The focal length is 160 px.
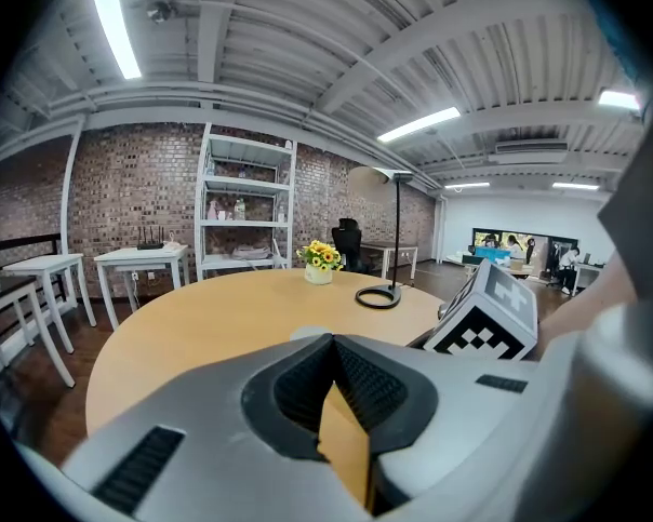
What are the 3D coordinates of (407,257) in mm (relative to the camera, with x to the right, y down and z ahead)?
(2485, -80, 4759)

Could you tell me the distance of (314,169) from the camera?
257.7 cm

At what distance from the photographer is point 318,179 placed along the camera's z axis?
8.747 feet

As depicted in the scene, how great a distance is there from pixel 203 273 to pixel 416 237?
561.8cm

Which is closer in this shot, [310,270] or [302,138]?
[310,270]

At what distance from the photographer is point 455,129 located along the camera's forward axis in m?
1.77

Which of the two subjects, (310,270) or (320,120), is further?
(320,120)

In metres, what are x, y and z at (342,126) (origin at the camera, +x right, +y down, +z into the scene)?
(0.245, -2.089, 2.087)

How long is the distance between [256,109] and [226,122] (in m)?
0.48

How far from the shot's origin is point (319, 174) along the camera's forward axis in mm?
2658

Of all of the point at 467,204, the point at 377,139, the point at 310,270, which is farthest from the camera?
the point at 467,204

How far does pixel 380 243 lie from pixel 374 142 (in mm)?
1997

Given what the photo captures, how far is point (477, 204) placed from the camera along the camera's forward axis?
13.924 feet

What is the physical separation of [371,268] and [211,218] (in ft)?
7.34

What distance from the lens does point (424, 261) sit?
564.4 centimetres

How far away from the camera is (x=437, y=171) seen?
355.0cm

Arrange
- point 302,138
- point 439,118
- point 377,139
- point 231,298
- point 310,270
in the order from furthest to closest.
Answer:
point 377,139 → point 302,138 → point 439,118 → point 310,270 → point 231,298

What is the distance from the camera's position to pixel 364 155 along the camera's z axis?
307.9 centimetres

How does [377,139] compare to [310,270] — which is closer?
[310,270]

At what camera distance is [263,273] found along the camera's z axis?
0.80 m

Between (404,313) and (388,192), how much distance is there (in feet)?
1.21

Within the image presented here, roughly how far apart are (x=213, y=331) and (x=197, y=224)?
146.7 cm

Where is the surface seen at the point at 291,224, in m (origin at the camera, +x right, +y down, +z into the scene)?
(-0.417, -0.435, 1.882)
